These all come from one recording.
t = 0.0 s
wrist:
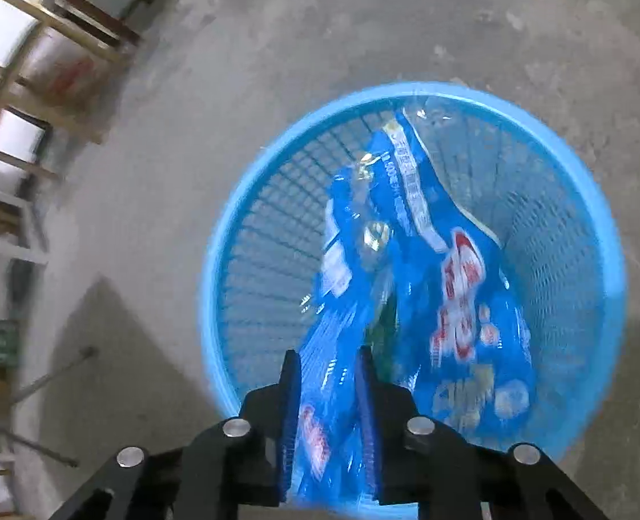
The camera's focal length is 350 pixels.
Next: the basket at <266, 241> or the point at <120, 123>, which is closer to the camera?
basket at <266, 241>
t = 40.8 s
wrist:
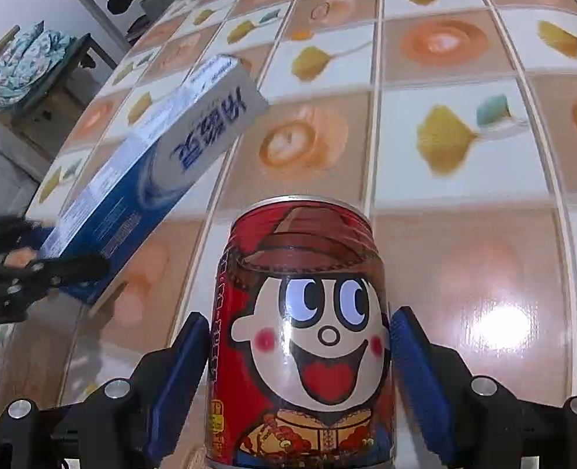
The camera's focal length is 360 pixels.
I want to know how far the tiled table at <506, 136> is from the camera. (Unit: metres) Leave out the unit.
0.165
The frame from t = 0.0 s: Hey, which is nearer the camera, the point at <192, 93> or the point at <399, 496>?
point at <399, 496>
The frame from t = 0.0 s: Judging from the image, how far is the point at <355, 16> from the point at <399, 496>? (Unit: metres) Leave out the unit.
0.664
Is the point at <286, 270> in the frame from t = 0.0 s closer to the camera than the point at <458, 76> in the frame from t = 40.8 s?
No.
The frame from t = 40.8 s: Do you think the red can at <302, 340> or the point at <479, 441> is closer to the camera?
point at <479, 441>
